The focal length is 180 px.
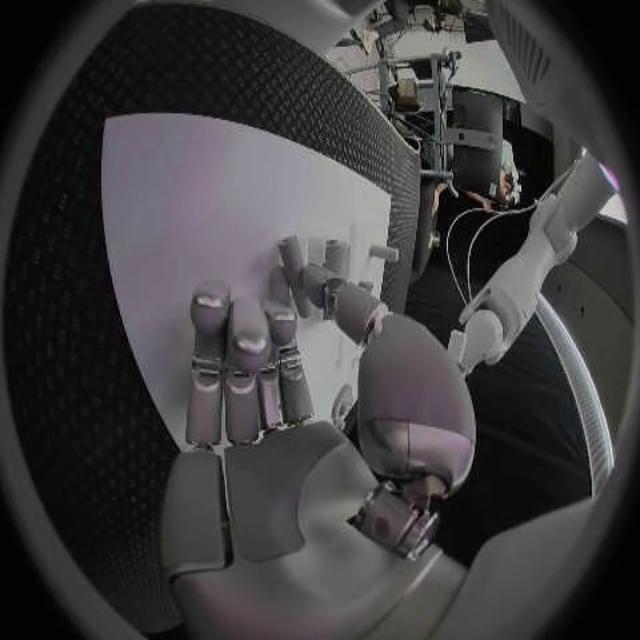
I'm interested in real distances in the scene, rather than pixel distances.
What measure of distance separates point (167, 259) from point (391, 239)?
1.296 feet

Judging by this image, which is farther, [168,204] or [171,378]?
[171,378]

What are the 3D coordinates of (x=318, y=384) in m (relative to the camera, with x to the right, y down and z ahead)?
(0.004, 0.071, 0.241)

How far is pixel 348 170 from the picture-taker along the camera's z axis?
181 mm

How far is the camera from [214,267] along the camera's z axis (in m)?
0.101

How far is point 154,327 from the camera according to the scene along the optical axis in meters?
0.078

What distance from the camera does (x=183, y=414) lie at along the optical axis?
10.1 centimetres

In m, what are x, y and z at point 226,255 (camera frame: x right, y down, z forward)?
(-0.057, -0.033, 0.105)

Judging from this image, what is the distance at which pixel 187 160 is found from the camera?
69 millimetres

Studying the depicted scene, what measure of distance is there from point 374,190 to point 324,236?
0.139m

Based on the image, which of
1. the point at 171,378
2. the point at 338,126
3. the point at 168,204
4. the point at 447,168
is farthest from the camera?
the point at 447,168

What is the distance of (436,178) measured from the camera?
0.867m

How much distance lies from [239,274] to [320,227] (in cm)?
9.1

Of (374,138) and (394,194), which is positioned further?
(394,194)

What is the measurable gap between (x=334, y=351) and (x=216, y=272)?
0.185 metres

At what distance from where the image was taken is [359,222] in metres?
0.224

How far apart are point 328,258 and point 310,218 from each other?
34 millimetres

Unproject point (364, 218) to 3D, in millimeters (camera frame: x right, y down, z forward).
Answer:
(70, -115, 234)

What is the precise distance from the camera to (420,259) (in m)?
1.277

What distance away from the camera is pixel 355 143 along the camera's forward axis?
0.184 metres

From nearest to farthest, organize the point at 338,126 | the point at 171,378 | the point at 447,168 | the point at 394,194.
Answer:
the point at 171,378 < the point at 338,126 < the point at 394,194 < the point at 447,168

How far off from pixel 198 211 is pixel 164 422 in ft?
0.372

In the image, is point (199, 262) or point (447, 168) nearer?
point (199, 262)
